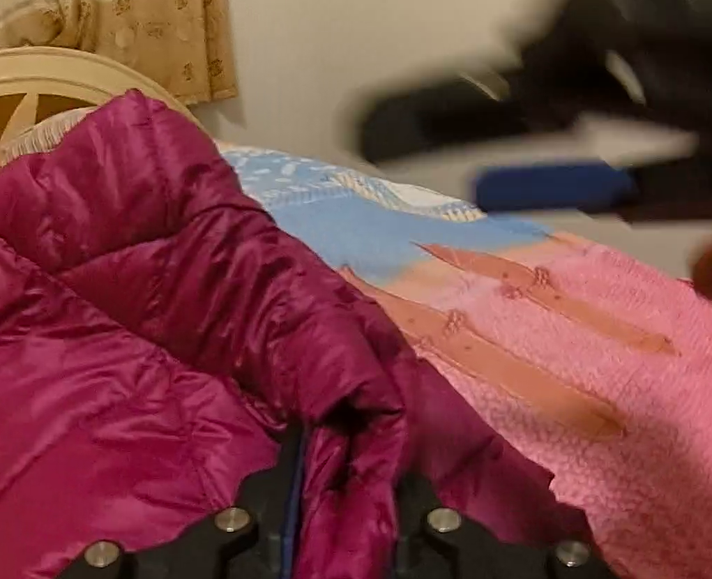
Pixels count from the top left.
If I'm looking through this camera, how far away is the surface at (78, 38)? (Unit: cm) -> It's 114.7 cm away.
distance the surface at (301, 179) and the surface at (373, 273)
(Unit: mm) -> About 367 mm apart.
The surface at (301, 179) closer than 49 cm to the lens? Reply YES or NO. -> NO
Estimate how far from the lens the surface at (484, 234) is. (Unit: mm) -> Roughly 501 mm.
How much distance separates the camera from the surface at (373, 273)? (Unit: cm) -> I'd say 40.4 cm.
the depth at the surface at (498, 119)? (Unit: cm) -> Around 8.9 cm.
